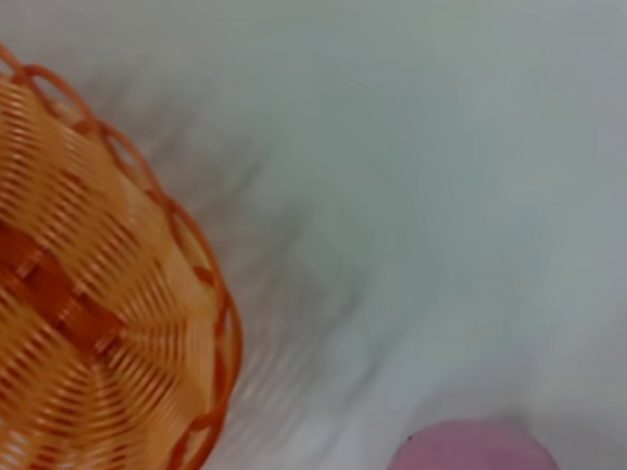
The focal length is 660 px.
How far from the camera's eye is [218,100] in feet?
0.78

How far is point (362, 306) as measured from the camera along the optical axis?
218 millimetres

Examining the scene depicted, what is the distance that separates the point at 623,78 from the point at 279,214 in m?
0.12

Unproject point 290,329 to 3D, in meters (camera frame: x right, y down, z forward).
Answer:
(-0.008, 0.032, 0.221)

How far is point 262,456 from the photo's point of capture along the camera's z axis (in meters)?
0.22

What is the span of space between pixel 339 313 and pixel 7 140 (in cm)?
12.7

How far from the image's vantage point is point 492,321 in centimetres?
21.1

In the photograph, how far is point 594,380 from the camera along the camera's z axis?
203mm

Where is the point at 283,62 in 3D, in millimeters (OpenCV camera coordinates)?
(-11, -62, 236)

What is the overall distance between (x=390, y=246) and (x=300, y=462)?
0.250 ft

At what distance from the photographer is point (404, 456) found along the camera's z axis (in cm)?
19.0

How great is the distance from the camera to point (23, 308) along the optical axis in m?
0.23

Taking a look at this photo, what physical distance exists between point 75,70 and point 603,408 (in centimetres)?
21.6

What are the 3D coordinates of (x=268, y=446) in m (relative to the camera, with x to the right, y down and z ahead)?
(-0.015, 0.069, 0.216)

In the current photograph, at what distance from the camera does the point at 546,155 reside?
0.711 feet

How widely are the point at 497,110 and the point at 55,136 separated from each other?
0.15 meters

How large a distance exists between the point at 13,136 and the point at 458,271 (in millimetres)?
156

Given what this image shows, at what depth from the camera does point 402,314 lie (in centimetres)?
21.6
